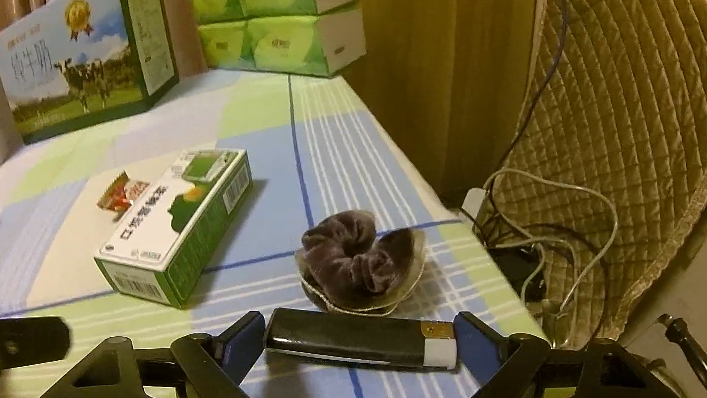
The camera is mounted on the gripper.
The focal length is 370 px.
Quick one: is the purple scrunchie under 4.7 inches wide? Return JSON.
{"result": true}
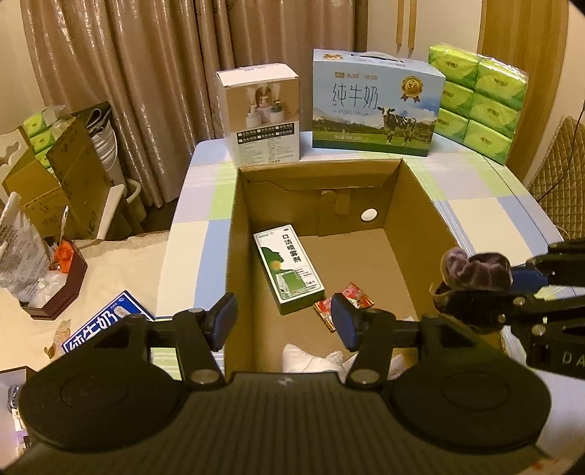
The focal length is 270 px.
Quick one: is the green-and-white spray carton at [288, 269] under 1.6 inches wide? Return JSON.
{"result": false}
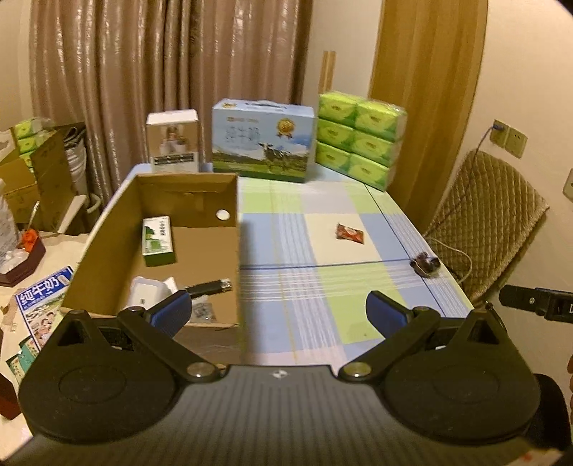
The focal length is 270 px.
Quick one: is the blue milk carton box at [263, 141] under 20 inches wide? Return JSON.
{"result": true}
